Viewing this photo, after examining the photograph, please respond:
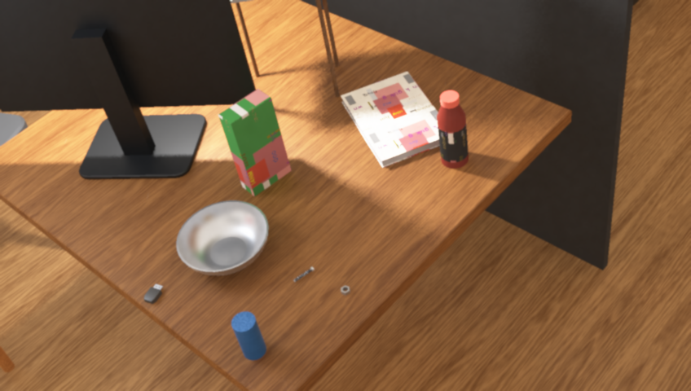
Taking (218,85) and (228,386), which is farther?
(228,386)

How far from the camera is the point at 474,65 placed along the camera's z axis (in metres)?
1.914

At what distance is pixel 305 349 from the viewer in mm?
1295

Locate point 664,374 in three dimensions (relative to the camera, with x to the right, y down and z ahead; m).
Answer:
(0.673, 0.377, 1.850)

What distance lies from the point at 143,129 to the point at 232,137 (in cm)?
24.4

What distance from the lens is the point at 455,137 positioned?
1.453 metres

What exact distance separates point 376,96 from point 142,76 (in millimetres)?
430

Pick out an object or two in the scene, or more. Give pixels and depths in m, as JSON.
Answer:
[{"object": "book", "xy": [393, 118], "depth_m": 1.593}, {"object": "bottle", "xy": [452, 131], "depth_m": 1.444}, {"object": "plug", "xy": [153, 294], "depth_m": 1.399}, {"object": "cylinder", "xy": [248, 336], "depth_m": 1.252}]

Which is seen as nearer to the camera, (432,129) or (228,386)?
(432,129)

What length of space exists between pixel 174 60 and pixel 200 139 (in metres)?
0.204

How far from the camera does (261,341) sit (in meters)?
1.280

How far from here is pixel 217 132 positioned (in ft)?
5.473

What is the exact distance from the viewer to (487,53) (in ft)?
6.103

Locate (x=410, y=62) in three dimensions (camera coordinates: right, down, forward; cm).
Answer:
(12.8, -26.2, 172.7)

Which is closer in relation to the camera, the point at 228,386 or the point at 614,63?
the point at 614,63

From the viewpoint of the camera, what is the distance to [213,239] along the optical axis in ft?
4.824

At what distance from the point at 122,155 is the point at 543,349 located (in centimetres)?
99.5

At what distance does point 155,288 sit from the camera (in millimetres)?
1407
